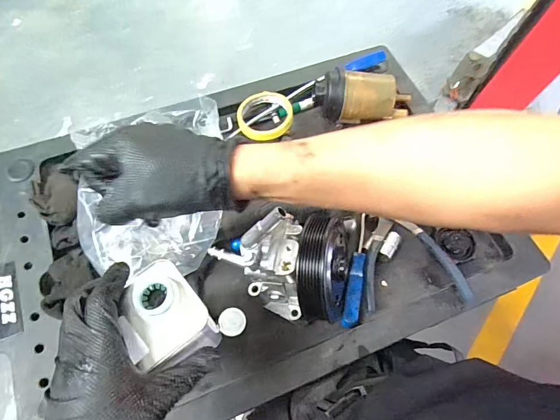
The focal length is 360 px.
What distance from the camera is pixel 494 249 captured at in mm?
535

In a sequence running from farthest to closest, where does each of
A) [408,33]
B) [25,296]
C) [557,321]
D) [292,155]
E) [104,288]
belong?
1. [408,33]
2. [557,321]
3. [25,296]
4. [104,288]
5. [292,155]

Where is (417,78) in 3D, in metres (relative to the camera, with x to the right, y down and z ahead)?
(0.729, -0.698, 1.927)

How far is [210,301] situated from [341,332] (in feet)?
0.577

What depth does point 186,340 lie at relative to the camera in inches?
11.74

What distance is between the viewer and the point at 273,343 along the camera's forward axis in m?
0.453

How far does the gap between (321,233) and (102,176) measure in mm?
230

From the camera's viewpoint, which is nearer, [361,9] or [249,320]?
[249,320]

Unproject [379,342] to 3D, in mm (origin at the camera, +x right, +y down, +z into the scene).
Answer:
(122, 162, 443)

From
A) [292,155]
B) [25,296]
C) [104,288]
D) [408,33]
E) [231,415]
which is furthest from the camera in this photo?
[408,33]

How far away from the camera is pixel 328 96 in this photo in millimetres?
554

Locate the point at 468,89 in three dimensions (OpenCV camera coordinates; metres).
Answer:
(0.801, -0.515, 1.554)

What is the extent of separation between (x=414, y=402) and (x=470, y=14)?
241.9 centimetres

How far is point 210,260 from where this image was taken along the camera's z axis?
0.487 metres

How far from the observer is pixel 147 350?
0.292m

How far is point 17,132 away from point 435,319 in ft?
7.266

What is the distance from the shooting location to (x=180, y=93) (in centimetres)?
189.4

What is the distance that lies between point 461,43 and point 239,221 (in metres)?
2.210

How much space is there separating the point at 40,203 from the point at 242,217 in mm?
277

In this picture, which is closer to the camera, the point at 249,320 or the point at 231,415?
the point at 231,415

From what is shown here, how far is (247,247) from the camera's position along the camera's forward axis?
1.373 feet

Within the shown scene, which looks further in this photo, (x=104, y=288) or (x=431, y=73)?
(x=431, y=73)

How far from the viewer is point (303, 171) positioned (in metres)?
0.255
